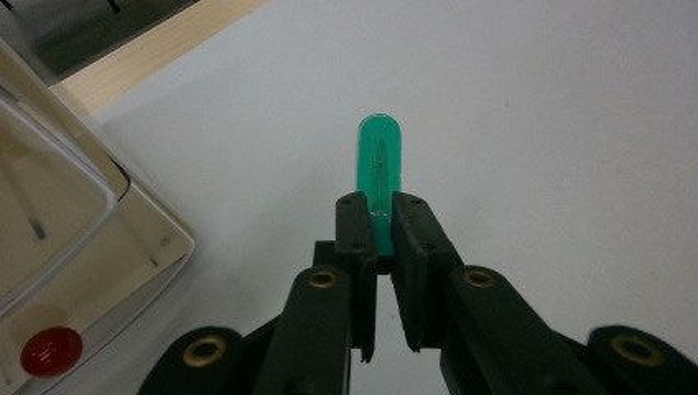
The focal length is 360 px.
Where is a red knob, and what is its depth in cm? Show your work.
Pixel: (51, 351)
Edge pixels: (41, 331), (61, 373)
Apparent size = sqrt((61 - 41)^2 + (373 - 331)^2) = 47 px
Physical size ≈ 1.7 cm
Distance = focal length * physical size / apparent size = 360 * 1.7 / 47 = 13.0 cm
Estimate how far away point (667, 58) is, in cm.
26.3
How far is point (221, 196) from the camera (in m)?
0.228
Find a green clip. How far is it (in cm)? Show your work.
Pixel: (379, 155)
Edge pixels: (358, 185), (399, 185)
Apparent size = 399 - 358 = 41 px
Physical size ≈ 1.5 cm
Distance = focal length * physical size / apparent size = 360 * 1.5 / 41 = 13.2 cm
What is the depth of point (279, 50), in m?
0.300
